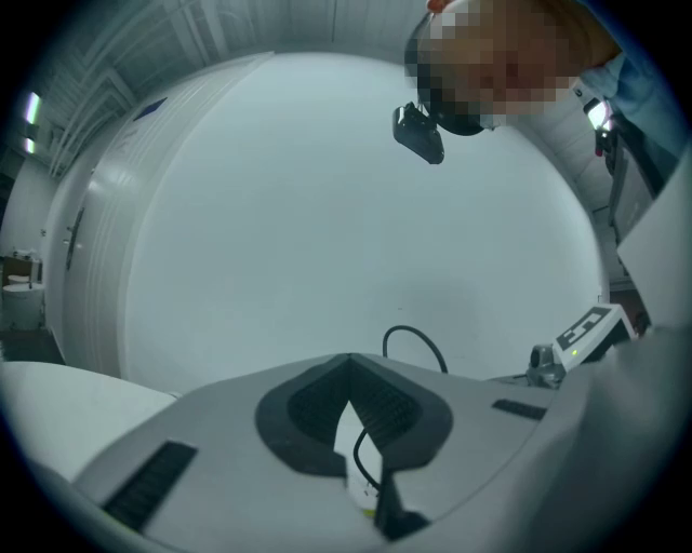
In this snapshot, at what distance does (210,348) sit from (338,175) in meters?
0.418

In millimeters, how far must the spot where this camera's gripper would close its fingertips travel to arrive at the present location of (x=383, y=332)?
178

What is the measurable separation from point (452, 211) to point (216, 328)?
52.5 cm

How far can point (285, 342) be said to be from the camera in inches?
10.19

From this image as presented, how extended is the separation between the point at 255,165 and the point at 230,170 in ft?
0.194

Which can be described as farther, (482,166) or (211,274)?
(482,166)

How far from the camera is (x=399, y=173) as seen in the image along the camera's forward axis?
294mm

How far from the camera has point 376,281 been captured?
0.277 m

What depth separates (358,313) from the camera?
0.893 feet

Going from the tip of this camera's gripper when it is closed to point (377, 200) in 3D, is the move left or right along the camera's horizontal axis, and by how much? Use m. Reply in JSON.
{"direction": "right", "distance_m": 0.048}

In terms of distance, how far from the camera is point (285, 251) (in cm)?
26.8

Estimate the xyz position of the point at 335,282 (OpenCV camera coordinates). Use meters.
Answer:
(-0.020, 0.012, 0.272)

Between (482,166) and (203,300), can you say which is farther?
(482,166)

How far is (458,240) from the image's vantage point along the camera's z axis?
0.969 feet

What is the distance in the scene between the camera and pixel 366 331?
0.891 feet

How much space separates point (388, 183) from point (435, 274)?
200mm

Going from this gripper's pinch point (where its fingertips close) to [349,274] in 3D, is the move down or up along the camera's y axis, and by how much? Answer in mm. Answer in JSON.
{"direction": "up", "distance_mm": 54}

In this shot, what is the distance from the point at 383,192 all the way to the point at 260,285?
0.282m

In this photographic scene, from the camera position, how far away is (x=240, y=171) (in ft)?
0.878

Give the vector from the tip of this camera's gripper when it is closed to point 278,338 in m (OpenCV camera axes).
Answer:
(-0.127, 0.056, 0.148)

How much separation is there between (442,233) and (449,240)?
19mm

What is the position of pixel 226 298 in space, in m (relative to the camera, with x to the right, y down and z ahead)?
(-0.218, 0.043, 0.254)

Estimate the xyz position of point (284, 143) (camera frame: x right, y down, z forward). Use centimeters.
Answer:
(-13.3, -28.2, 27.9)

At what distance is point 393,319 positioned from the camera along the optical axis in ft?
0.906
